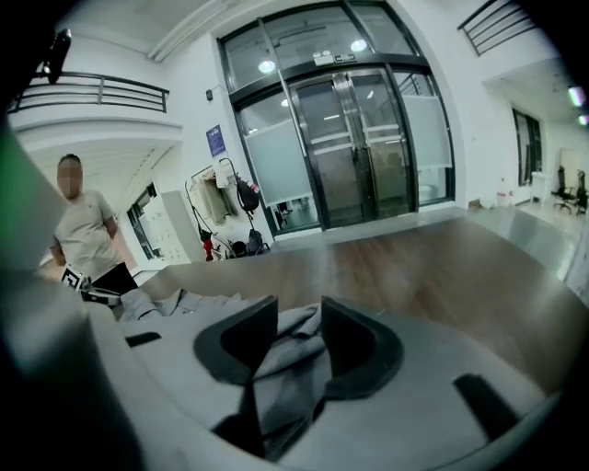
Query: How far off is point x=279, y=234 from whoever took this picture (meters)? Just the number.
Result: 2.53
Query: Compute the norm of the vector from point x=279, y=234 to point x=349, y=196. Use meters. Just the number.
Result: 1.37
Query: Is it point x=199, y=143 or point x=325, y=248 that's farther from the camera?
Result: point x=199, y=143
Query: Of point x=293, y=108 and point x=176, y=178, which one is farther from the camera?
Result: point x=176, y=178
Query: Is the camera closer to point x=303, y=229 than to point x=349, y=196? True or false?
Result: False
Query: how far is point x=303, y=229 from point x=325, y=248 in real life
Use meters. Just the number.
Result: 2.09
Query: Length of the straight line joining point x=293, y=108 and point x=199, y=143 (meters)? Just the number.
Result: 1.60
